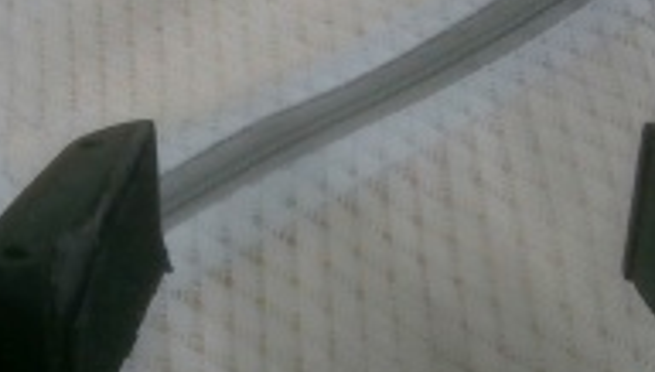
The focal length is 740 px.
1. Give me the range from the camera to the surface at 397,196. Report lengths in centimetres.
Close to 14.1 centimetres.
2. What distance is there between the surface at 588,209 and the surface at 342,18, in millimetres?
Close to 63 millimetres.
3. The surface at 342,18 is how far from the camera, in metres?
That's 0.156 metres.
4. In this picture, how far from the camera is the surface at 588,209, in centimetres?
Depth: 13.9 centimetres.
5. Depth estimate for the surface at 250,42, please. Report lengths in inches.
It's roughly 6.1 inches from the lens.
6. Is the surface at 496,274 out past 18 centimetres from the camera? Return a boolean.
False
